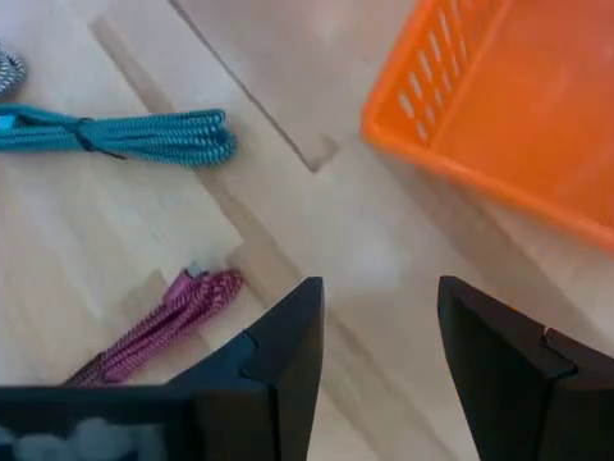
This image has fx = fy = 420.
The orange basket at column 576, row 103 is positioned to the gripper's right.
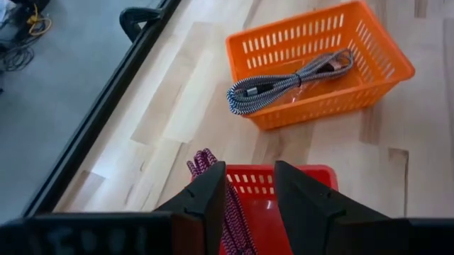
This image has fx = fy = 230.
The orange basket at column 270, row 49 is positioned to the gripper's right.
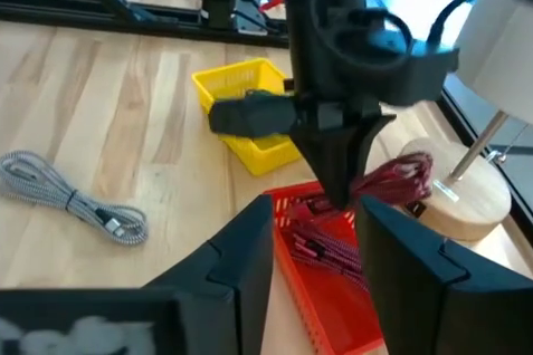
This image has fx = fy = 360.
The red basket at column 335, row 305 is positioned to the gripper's right.
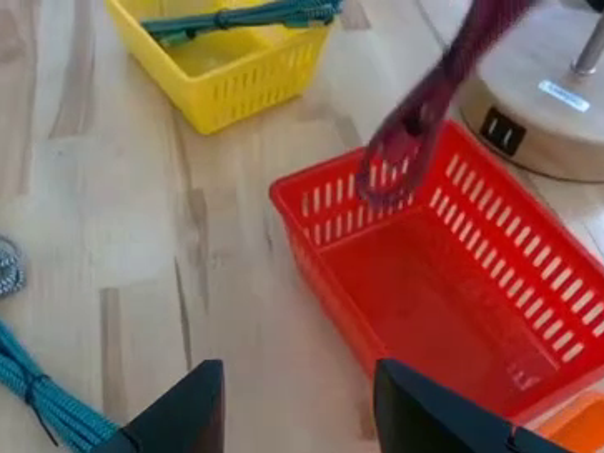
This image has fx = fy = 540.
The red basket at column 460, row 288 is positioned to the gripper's right.
